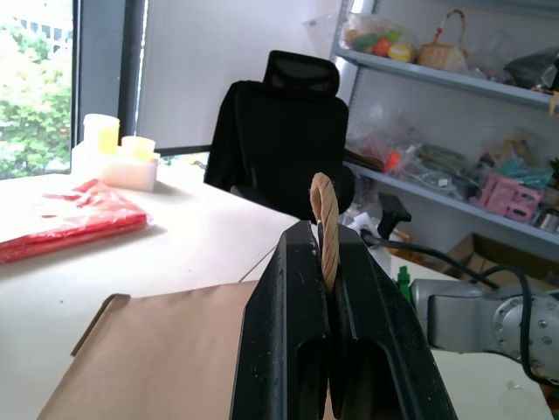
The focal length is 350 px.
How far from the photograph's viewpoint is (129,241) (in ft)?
1.613

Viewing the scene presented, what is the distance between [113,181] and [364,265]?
661 millimetres

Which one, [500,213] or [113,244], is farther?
[500,213]

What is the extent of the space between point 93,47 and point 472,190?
1.469m

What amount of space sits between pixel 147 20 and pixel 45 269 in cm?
77.5

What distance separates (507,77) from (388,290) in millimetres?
1662

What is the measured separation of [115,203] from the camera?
539mm

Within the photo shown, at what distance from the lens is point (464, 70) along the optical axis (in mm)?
1340

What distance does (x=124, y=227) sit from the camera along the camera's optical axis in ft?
1.651

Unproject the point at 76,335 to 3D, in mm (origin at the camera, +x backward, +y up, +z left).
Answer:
(-319, -118, 190)

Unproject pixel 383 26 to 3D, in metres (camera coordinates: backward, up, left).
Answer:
(-1.448, 0.773, -0.440)

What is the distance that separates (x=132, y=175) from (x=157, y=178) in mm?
97

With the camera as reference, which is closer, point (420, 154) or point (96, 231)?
point (96, 231)

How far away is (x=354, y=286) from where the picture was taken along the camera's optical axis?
6.4cm

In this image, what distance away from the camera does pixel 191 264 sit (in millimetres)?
475

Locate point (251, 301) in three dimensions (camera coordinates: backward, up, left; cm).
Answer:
(-6.8, -1.8, 0.6)

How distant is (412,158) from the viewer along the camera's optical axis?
1.550 meters

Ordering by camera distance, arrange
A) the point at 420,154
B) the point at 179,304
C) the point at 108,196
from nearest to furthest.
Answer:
the point at 179,304
the point at 108,196
the point at 420,154

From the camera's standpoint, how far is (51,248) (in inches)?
16.60

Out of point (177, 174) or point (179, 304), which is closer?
point (179, 304)

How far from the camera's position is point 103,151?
63.4 cm

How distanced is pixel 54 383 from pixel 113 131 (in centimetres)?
48.8

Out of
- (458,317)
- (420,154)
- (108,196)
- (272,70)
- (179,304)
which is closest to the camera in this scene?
(458,317)
